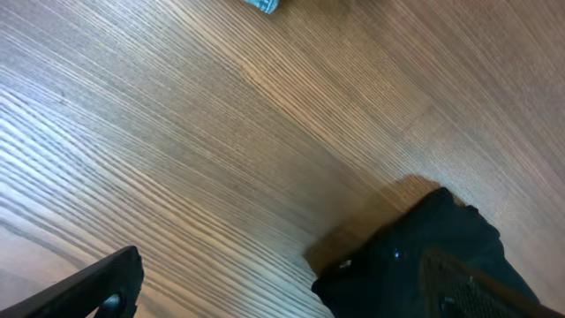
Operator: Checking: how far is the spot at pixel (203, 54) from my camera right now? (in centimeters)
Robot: 23.2 centimetres
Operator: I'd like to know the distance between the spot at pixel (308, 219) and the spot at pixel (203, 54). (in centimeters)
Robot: 18.6 centimetres
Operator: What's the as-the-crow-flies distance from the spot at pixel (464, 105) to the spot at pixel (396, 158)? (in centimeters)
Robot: 8.8 centimetres
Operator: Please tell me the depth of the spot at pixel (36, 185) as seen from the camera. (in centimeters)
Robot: 24.0 centimetres
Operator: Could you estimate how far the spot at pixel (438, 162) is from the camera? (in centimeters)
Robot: 30.7 centimetres
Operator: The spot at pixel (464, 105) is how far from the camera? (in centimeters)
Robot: 29.1 centimetres
